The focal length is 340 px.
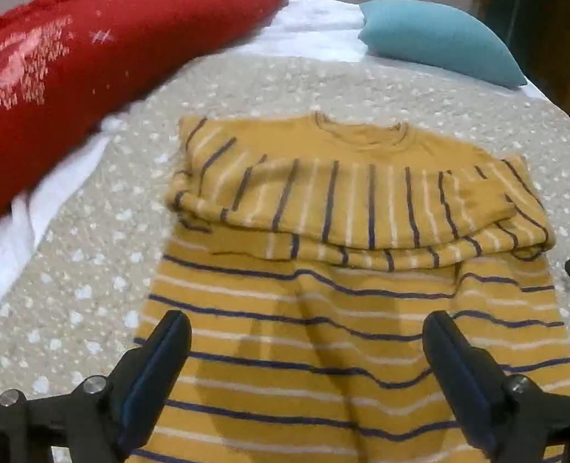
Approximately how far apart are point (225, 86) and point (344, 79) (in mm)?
199

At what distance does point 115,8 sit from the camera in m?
0.41

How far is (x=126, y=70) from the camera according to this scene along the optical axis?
41.7 cm

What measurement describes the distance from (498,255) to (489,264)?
0.02 metres

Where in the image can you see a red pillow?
(11, 97)

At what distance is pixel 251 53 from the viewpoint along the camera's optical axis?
642mm

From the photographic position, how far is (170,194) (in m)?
0.28

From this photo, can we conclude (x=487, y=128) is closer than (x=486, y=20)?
Yes

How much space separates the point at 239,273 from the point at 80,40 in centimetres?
39.1

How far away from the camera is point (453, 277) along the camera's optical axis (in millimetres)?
265

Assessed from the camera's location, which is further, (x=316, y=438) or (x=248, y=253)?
(x=248, y=253)

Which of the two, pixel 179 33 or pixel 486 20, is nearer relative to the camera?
pixel 179 33

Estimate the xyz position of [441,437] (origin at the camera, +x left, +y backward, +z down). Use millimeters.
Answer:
(-92, -160, 126)

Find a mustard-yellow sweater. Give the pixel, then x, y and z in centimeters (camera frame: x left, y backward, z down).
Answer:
(355, 293), at (-5.6, -25.8, 5.0)

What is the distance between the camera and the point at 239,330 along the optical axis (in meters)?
0.24

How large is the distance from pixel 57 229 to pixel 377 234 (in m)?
0.32

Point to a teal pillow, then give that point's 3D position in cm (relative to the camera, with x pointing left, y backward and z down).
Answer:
(437, 39), at (-33.3, -59.8, -42.5)

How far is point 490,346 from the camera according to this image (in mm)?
203

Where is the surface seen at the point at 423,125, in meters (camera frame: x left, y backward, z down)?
(-0.207, -0.457, -0.159)

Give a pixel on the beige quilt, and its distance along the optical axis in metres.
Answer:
(93, 271), 0.267 metres

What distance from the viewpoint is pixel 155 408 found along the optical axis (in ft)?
0.26
